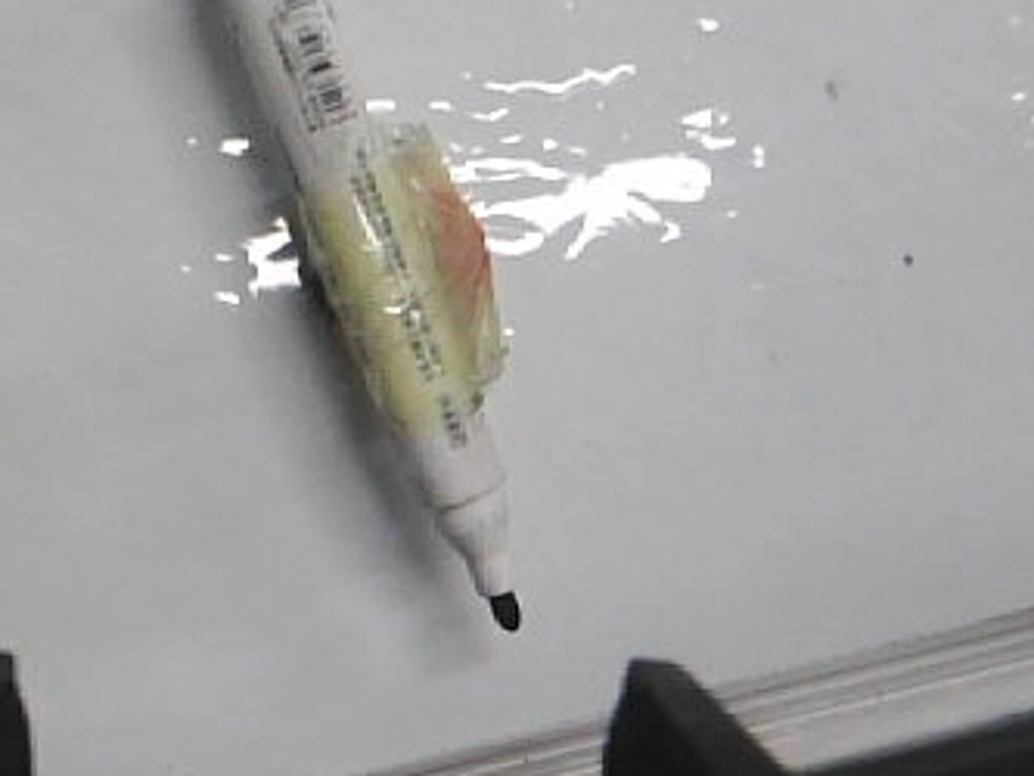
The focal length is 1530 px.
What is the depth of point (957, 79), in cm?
27.6
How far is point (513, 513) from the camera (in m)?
0.275
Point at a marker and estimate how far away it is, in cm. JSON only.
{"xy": [389, 234], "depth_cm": 24.7}
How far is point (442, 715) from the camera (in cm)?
27.7
